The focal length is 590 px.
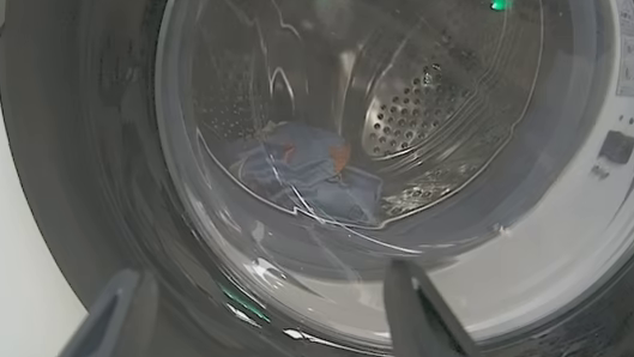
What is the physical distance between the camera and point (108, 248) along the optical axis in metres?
0.387

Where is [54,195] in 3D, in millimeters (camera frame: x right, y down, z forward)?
(-172, 12, 373)

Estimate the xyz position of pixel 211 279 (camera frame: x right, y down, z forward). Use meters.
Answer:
(-0.074, 0.072, 0.407)

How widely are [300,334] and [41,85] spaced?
0.237 meters

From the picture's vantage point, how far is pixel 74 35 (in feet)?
1.080

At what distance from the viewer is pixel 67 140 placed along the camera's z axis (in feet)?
1.179

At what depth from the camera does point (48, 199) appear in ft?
1.225

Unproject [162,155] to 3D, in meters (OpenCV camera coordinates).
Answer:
(-0.105, -0.015, 0.391)

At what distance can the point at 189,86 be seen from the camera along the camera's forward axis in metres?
0.384

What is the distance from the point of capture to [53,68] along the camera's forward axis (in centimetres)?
33.6

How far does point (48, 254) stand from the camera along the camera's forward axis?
0.419m

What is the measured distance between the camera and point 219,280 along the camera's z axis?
0.408m

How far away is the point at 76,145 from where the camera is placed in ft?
1.186

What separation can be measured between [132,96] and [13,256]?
163 millimetres
